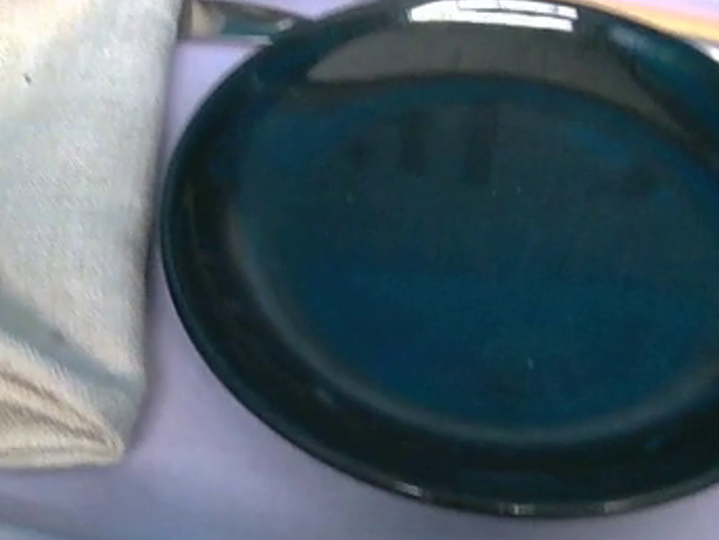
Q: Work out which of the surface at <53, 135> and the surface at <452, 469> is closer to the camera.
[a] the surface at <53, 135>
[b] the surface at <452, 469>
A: [b] the surface at <452, 469>
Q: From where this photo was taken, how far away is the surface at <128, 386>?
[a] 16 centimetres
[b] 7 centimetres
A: [a] 16 centimetres
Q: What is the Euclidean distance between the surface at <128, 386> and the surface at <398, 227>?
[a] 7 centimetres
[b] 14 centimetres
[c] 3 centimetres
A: [a] 7 centimetres
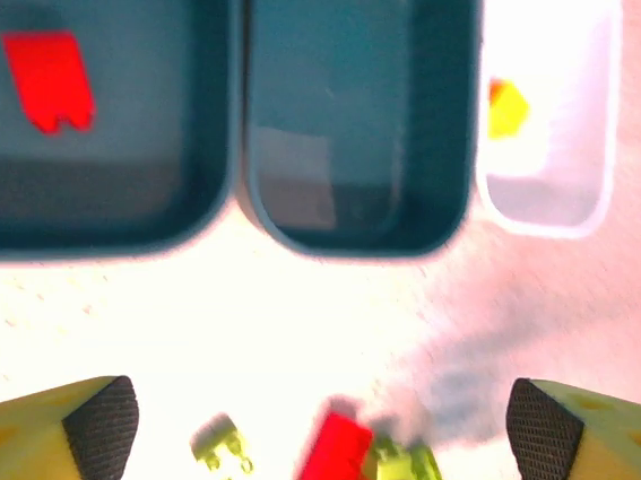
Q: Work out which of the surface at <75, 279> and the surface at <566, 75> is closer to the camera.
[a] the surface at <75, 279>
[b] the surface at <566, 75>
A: [a] the surface at <75, 279>
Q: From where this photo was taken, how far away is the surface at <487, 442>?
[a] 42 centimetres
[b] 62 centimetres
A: [a] 42 centimetres
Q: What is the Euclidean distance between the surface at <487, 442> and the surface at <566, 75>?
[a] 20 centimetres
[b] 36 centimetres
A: [b] 36 centimetres
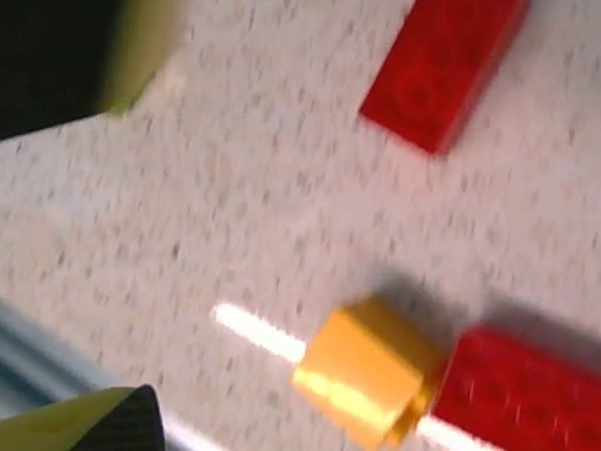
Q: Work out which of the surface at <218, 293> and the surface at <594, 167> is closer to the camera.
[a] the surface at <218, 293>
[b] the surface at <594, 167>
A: [b] the surface at <594, 167>
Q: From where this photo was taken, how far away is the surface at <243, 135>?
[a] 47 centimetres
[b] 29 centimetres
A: [b] 29 centimetres
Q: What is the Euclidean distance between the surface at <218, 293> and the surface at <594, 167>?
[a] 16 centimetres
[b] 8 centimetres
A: [a] 16 centimetres
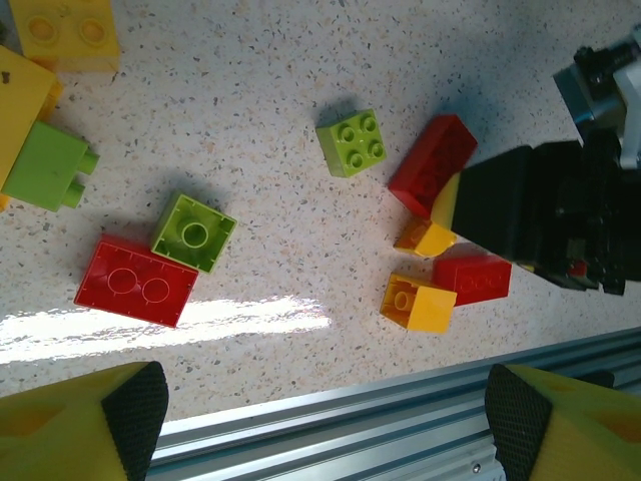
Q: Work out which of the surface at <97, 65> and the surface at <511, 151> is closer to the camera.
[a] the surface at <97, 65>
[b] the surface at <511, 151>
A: [a] the surface at <97, 65>
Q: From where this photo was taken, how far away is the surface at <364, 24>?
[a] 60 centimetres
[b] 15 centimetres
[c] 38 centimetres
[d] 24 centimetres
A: [d] 24 centimetres
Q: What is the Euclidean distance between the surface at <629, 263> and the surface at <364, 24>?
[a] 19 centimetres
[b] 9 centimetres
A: [a] 19 centimetres
